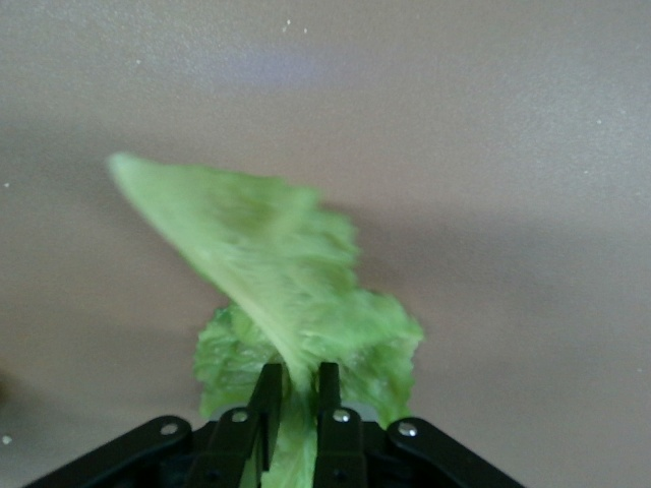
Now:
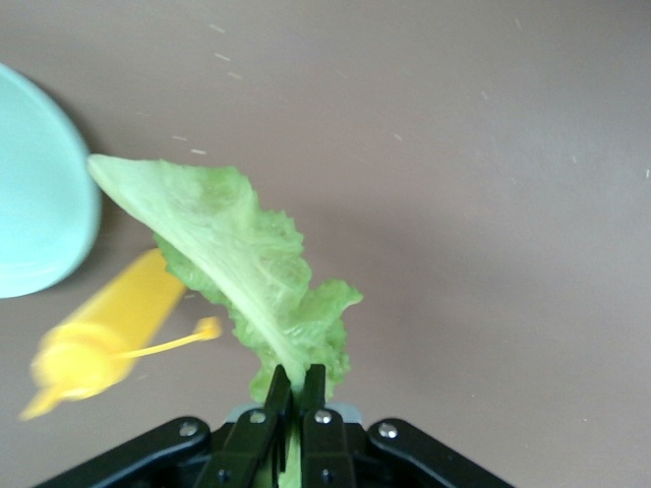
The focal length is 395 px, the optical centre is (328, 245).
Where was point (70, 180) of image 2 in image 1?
out of view
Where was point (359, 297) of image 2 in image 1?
moved
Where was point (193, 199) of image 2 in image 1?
moved
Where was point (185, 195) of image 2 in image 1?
moved
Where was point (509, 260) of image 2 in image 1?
out of view
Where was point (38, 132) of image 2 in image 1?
out of view
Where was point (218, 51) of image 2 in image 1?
out of view
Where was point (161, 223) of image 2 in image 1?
moved
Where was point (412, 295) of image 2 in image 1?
[502, 342]
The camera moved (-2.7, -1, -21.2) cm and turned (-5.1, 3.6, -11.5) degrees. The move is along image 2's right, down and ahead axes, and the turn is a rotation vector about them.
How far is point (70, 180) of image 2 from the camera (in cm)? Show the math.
Same point in image 1: out of view, so can't triangulate
Depth by eye: about 32.3 cm
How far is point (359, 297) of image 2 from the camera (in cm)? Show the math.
Same point in image 1: it moved, so can't triangulate
Depth by eye: about 16.7 cm
